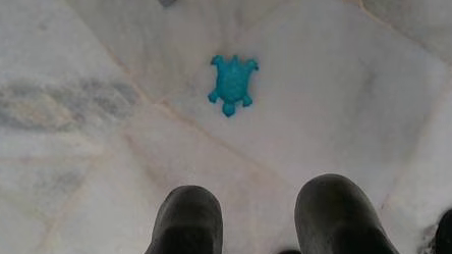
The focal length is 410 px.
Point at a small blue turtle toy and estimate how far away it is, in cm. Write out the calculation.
Position in the image: (233, 72)
Endpoints: (229, 116), (236, 55)
Apparent size = √((236 - 229)² + (116 - 55)²) = 61 px
True size ≈ 9.2 cm
Distance = focal length · true size / apparent size = 410 · 9.2 / 61 = 61.8 cm
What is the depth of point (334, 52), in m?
0.629
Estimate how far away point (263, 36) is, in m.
0.631
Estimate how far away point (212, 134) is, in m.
0.632
